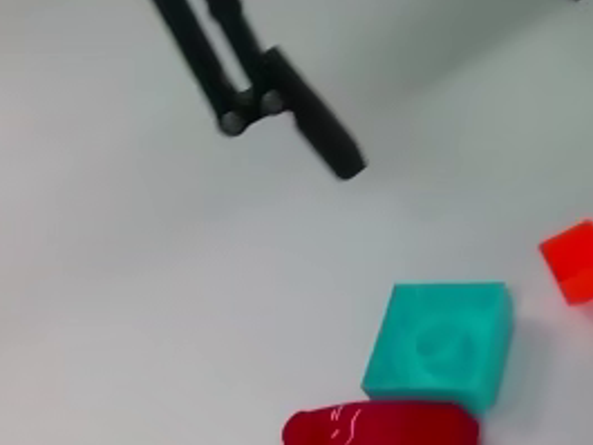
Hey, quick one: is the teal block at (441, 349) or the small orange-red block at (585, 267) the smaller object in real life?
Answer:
the small orange-red block
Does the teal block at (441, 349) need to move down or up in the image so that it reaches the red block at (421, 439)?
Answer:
down
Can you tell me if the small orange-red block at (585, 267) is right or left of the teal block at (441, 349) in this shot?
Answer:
right
